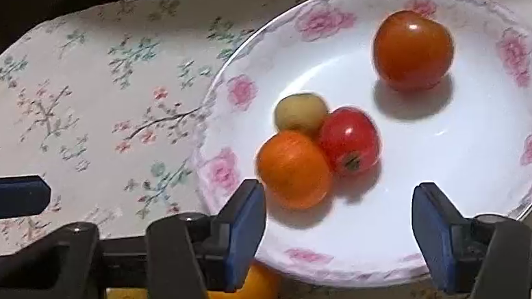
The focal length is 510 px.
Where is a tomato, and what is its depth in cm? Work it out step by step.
Location: (414, 48)
Endpoints: (375, 37), (447, 70)
Span in pixels = sqrt((447 - 375)^2 + (70 - 37)^2) = 79 px
Physical span ≈ 4.0 cm
Depth = focal length * physical span / span in pixels = 510 * 4.0 / 79 = 25.8 cm
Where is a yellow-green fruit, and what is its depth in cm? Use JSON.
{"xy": [304, 113], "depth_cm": 25.1}
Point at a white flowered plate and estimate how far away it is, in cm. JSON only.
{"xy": [487, 135], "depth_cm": 24.3}
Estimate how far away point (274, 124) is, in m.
0.259
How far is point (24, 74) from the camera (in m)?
0.373
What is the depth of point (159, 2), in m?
0.390
